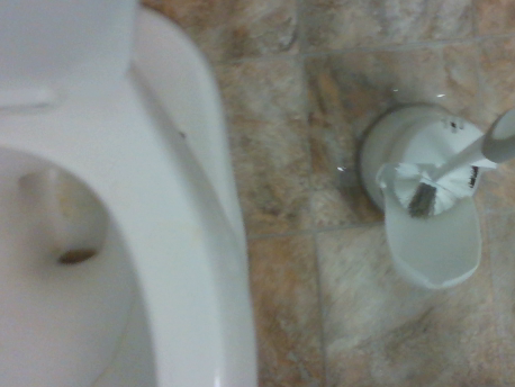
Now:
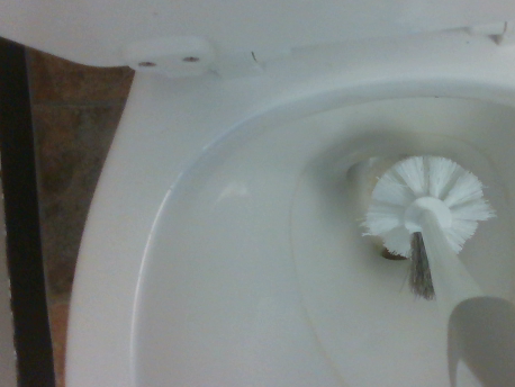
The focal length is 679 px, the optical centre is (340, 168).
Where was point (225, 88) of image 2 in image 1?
out of view
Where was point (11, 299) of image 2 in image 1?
out of view
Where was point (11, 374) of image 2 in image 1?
out of view
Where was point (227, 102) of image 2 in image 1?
out of view
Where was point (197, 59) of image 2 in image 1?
out of view
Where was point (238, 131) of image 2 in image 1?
out of view
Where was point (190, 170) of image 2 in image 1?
out of view
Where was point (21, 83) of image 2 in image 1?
out of view
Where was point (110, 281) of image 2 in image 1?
out of view
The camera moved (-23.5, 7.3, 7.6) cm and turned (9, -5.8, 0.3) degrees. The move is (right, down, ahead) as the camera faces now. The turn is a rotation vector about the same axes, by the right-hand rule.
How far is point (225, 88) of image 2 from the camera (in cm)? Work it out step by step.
Same point in image 1: out of view, so can't triangulate
Depth by eye: about 34.6 cm
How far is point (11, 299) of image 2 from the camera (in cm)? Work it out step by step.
Same point in image 1: out of view, so can't triangulate
Depth by eye: about 64.6 cm
